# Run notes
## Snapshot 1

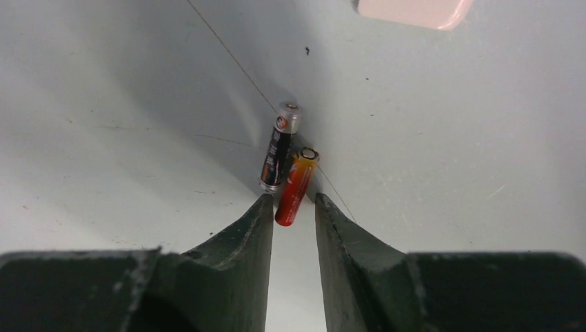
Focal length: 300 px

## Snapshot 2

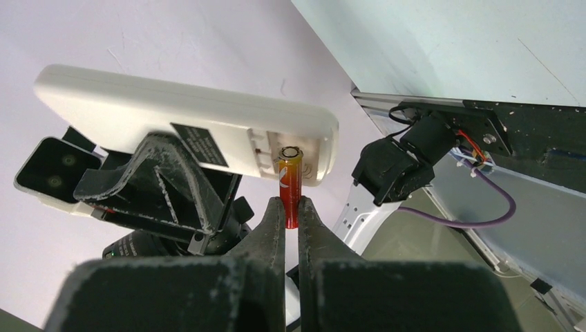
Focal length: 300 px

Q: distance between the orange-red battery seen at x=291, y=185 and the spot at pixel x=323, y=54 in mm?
614
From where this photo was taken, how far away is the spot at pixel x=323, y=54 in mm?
678
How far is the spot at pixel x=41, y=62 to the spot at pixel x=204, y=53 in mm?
304
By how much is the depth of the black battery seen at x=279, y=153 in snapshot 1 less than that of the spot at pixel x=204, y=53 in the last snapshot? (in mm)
499
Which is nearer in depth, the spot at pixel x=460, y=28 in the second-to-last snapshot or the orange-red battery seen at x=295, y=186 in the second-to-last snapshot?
spot at pixel x=460, y=28 in the second-to-last snapshot
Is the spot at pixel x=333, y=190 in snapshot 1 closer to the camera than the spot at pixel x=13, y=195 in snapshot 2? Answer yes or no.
yes
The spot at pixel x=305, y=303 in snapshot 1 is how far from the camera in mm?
209
